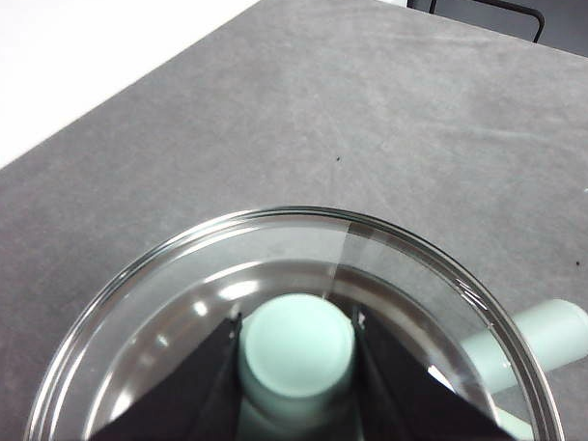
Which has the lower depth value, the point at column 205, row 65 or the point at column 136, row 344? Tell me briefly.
Looks like the point at column 136, row 344.
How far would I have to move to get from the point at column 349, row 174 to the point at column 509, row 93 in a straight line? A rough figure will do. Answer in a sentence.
The distance is about 0.26 m.
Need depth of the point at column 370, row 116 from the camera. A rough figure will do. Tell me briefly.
Looks like 0.52 m.
